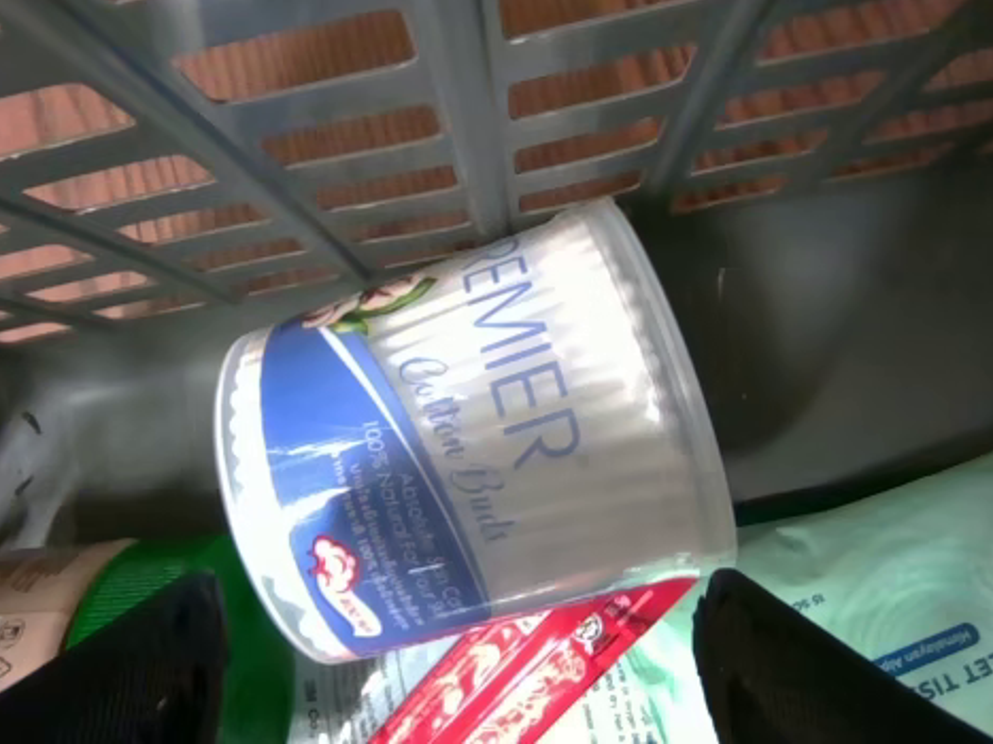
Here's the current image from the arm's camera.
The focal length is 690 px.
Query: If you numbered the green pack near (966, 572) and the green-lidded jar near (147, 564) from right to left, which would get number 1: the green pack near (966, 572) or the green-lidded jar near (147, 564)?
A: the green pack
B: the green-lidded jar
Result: A
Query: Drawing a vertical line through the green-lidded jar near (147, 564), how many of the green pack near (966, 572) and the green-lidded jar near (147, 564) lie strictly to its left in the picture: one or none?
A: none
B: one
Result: A
